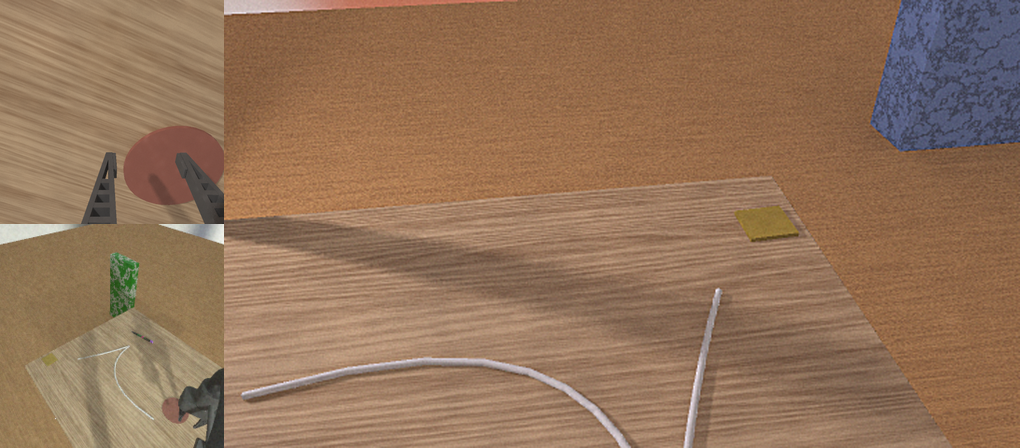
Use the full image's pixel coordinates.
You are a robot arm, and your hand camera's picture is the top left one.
Find the distance between the coaster @ (159, 167) and the camera.

Roughly 219 millimetres.

How far back from the lens is the surface at (190, 95)?

Approximately 189 millimetres.

how far away is the surface at (62, 27) from the camera in this shot

Looks like 159 millimetres.

i need the depth for the surface at (135, 177)

Looks like 224 millimetres.

